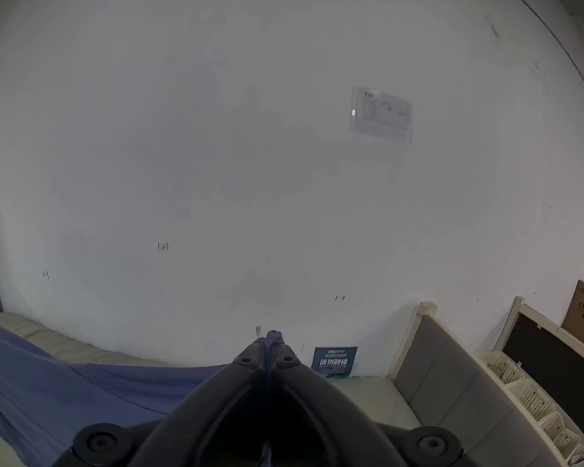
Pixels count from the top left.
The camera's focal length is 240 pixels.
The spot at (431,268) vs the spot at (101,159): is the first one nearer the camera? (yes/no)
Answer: no
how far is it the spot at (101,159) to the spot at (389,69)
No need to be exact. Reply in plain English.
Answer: Just about 1.04m.
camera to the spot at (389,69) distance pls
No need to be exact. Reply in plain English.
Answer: Close to 0.67m.
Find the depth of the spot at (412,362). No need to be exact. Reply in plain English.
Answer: 0.73m from the camera.
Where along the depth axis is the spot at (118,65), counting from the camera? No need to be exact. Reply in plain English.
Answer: Depth: 0.56m.
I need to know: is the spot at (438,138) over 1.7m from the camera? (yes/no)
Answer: no
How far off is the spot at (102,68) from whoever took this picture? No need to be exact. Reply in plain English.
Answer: The camera is 0.55m from the spot at (102,68).
